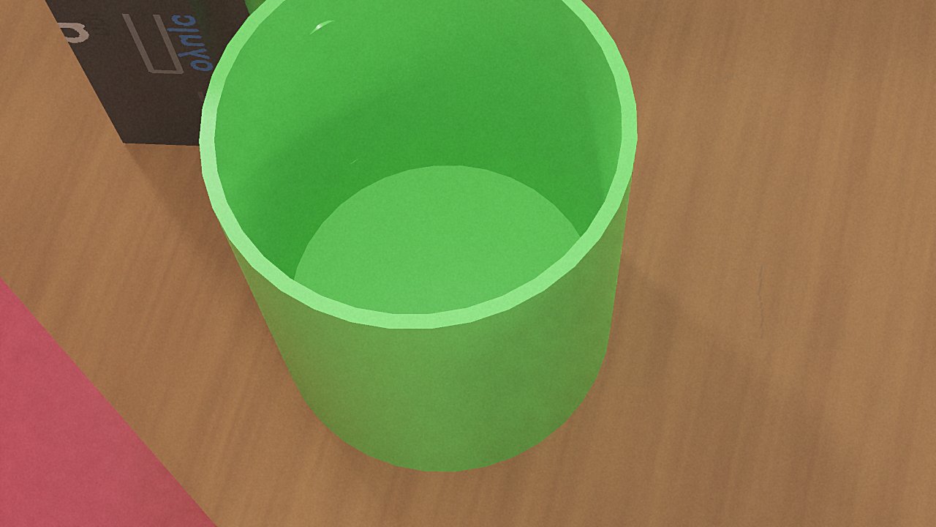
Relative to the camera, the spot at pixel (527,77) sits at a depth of 34.5 centimetres.
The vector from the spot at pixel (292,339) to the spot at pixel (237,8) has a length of 11.7 centimetres.
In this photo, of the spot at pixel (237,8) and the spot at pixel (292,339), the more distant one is the spot at pixel (237,8).
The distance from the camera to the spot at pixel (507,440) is 35.8 centimetres.
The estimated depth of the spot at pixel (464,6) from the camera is 32.8 centimetres.
